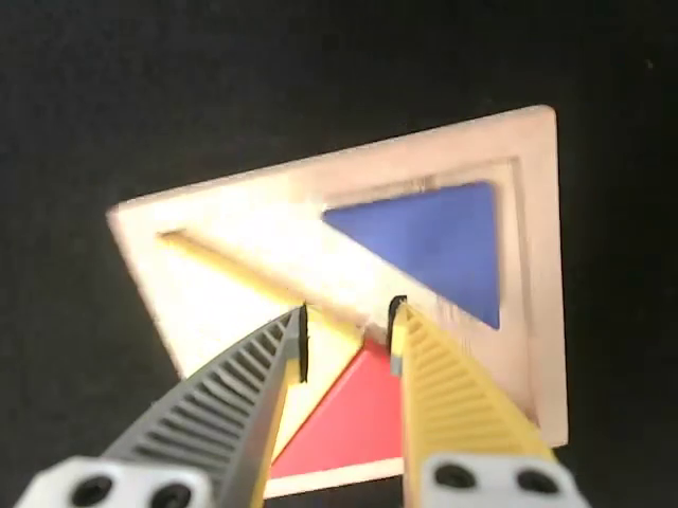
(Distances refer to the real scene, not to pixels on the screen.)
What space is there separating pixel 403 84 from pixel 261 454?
9.1cm

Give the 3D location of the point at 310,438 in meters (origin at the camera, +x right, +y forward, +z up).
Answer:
(-0.006, 0.160, -0.063)

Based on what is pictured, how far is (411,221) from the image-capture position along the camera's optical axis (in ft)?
0.437

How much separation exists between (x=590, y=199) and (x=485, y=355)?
0.056 metres

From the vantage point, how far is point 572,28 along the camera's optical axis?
0.373ft

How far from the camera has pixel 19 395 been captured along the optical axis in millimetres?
164

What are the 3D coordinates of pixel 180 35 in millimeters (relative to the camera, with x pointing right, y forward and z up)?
(-35, 116, 51)

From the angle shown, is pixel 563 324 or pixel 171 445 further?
pixel 563 324

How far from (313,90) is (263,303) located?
2.42 inches

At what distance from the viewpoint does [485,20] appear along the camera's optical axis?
4.47 inches

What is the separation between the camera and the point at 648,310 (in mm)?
146

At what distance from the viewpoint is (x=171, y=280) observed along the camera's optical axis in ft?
0.461

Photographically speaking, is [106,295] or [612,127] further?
[106,295]

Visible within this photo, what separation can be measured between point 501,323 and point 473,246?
0.097ft

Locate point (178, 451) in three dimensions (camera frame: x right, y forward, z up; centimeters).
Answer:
(-2.5, 8.0, -3.4)

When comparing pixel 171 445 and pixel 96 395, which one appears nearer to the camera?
pixel 171 445

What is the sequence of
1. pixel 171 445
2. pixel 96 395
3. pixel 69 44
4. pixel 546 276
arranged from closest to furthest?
pixel 171 445 < pixel 69 44 < pixel 546 276 < pixel 96 395

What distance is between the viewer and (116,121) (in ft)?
0.409

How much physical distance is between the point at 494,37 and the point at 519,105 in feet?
0.058

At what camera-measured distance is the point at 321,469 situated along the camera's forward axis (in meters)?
0.167

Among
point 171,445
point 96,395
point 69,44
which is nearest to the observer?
point 171,445

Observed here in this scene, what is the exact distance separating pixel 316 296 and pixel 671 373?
4.65 inches

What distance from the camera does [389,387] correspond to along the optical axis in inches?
5.94
